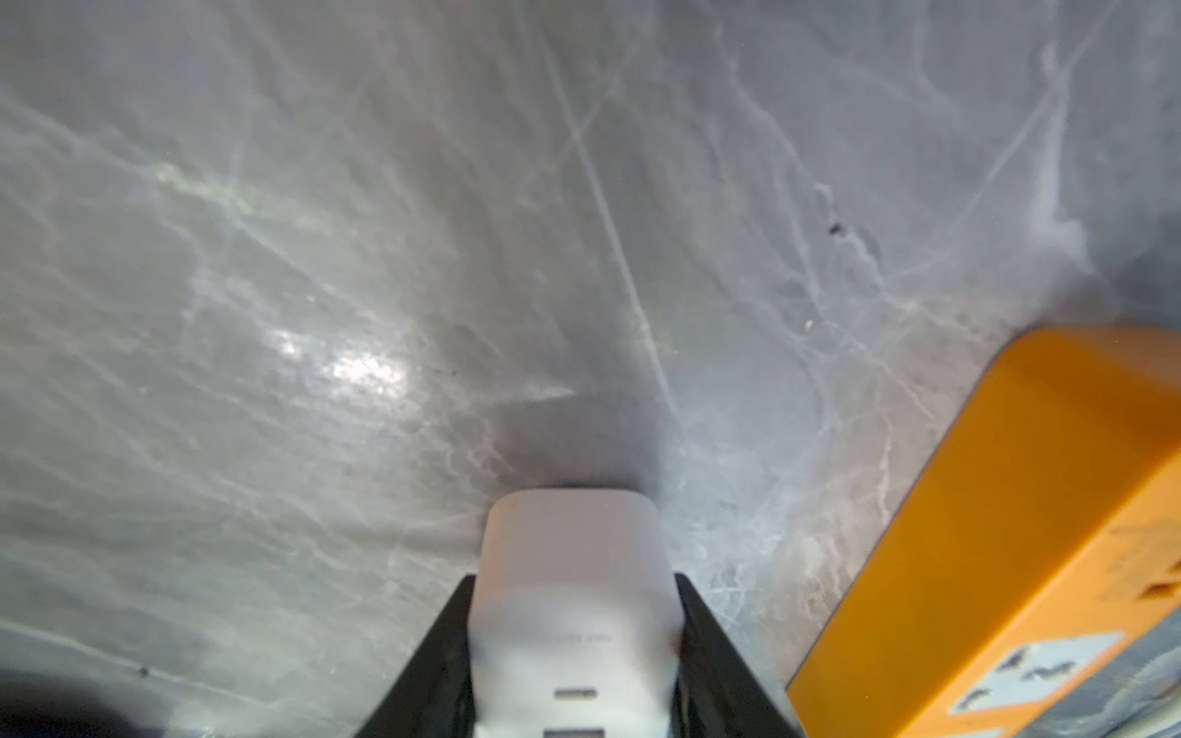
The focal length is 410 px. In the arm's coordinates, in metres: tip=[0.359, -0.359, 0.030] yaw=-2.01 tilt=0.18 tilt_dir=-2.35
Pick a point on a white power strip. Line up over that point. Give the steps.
White power strip: pixel (572, 574)
Where the gripper would land: (577, 596)
Offset right in the picture ~ -0.002 m
Offset up in the picture ~ 0.022 m
Picture right, in the arm's axes = (cos(yaw), sin(yaw)) = (cos(-2.01), sin(-2.01)) = (-0.425, -0.905)
Picture up, in the arm's axes = (-sin(yaw), cos(yaw)) = (0.905, -0.425)
Move = offset right * picture right + offset up * picture up = -0.002 * (-0.425, -0.905) + 0.022 * (0.905, -0.425) = (0.021, -0.008) m
Target = tip + move = (0.359, -0.359) + (0.021, -0.008) = (0.380, -0.367) m
Length of the move = sqrt(0.021**2 + (-0.008)**2) = 0.022 m
Lined up before moving (within 0.02 m)? 0.022 >= 0.02, so no
